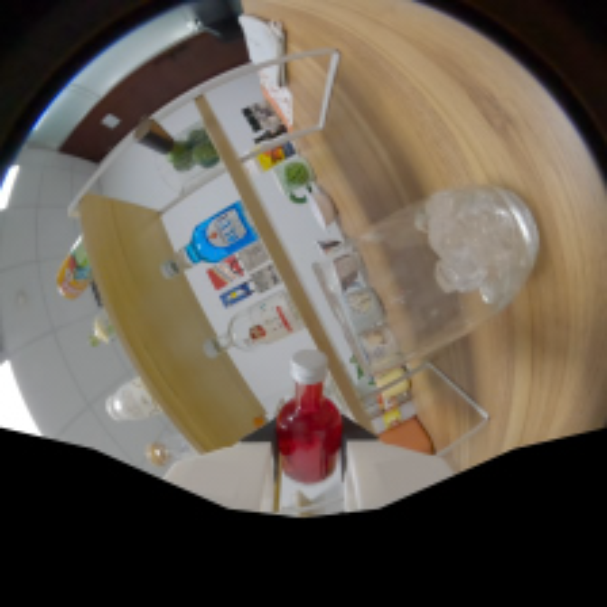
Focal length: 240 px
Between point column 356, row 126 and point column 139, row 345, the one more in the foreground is point column 139, row 345.
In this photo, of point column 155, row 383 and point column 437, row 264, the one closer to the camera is point column 437, row 264.
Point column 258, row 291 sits 2003 millimeters from the camera.
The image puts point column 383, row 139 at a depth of 197 millimeters.
